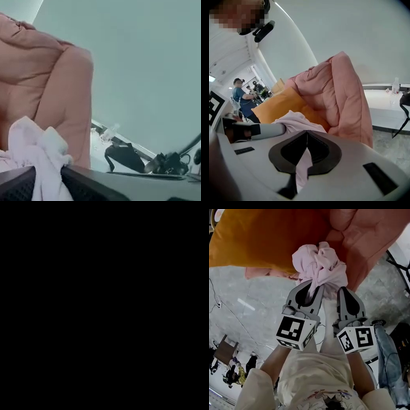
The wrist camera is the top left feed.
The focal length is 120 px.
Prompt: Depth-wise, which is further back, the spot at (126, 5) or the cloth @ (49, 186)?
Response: spot at (126, 5)

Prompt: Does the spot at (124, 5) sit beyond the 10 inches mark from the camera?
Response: Yes

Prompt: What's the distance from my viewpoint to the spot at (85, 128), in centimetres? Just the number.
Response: 39.6

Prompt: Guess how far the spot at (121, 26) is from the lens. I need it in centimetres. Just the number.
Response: 68.8

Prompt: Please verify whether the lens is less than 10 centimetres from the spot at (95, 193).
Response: Yes

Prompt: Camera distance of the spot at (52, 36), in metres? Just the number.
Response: 0.460

